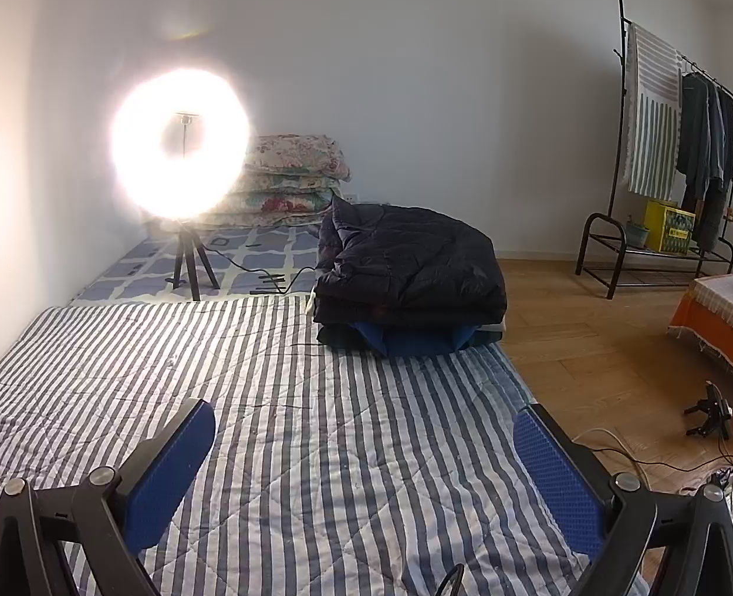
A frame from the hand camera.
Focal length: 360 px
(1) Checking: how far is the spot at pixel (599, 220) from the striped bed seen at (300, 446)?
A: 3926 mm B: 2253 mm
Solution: B: 2253 mm
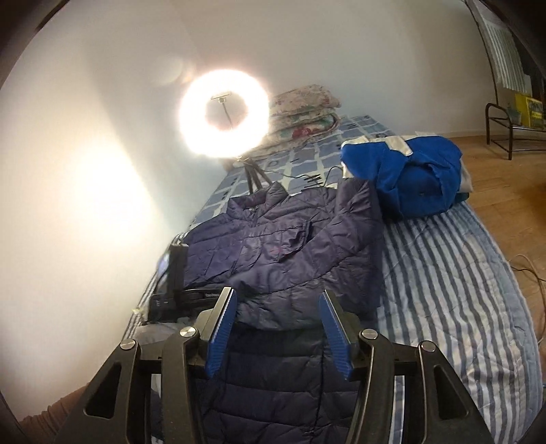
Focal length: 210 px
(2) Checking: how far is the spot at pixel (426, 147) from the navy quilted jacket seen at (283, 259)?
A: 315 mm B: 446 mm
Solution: B: 446 mm
